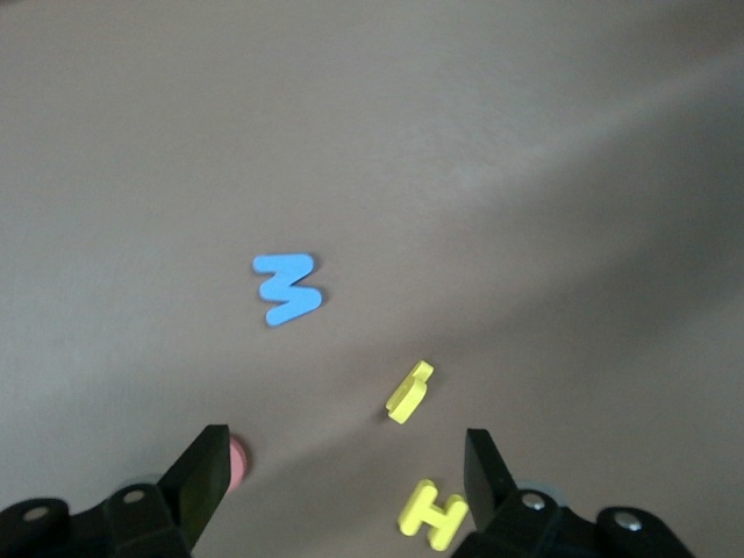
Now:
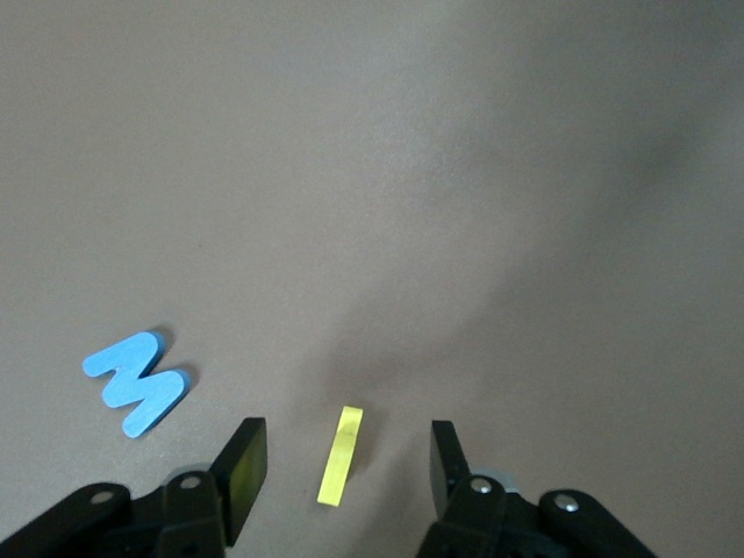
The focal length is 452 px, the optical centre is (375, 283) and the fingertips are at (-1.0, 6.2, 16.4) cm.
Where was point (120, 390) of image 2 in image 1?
[273, 288]
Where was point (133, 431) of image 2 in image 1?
[272, 321]
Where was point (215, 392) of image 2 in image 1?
[336, 315]
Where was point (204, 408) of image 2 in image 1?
[325, 323]
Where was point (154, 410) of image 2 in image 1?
[291, 312]
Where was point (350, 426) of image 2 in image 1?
[422, 375]
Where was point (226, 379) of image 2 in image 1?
[346, 308]
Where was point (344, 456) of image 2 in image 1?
[414, 392]
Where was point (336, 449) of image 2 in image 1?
[407, 387]
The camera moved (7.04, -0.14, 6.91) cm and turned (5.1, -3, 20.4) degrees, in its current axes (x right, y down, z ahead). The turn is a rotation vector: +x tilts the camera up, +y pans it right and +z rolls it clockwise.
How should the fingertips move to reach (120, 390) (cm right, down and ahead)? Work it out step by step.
Same point in image 1: (273, 288)
Lens distortion: small
With the camera's turn undone = (273, 288) rotated by (-5.1, 3, -20.4) degrees = (312, 358)
Disparity in x = 312 - 120 = 192 px
Pixels from centre = 312 - 375 = -63 px
Depth = (focal length * move right - pixels from centre * move ahead) / disparity = (452 * 7.04 - (-63) * 6.91) / 192 = (3182.08 - (-435.33)) / 192 = 3617.41 / 192 = 18.8 cm
Right of the camera = (x - centre x) * depth / focal length = (120 - 375) * 18.8 / 452 = -10.6 cm
Down from the camera = (y - centre y) * depth / focal length = (390 - 283) * 18.8 / 452 = 4.5 cm
Offset = (right, down, depth) - fingertips = (-10.6, 4.5, 18.8) - (-1.0, 6.2, 16.4) = (-9.6, -1.7, 2.4) cm
Between the fingers? no
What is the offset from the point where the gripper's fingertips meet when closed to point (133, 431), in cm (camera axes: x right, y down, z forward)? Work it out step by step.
Same point in image 1: (272, 321)
Lens distortion: small
With the camera's turn undone = (272, 321) rotated by (-5.1, 3, -20.4) degrees = (322, 390)
Disparity in x = 322 - 133 = 189 px
Pixels from centre = 322 - 375 = -53 px
Depth = (focal length * move right - pixels from centre * move ahead) / disparity = (452 * 7.04 - (-53) * 6.91) / 189 = (3182.08 - (-366.23)) / 189 = 3548.31 / 189 = 18.8 cm
Right of the camera = (x - centre x) * depth / focal length = (133 - 375) * 18.8 / 452 = -10.1 cm
Down from the camera = (y - centre y) * depth / focal length = (431 - 283) * 18.8 / 452 = 6.2 cm
Offset = (right, down, depth) - fingertips = (-10.1, 6.2, 18.8) - (-1.0, 6.2, 16.4) = (-9.1, 0.0, 2.4) cm
Between the fingers? no
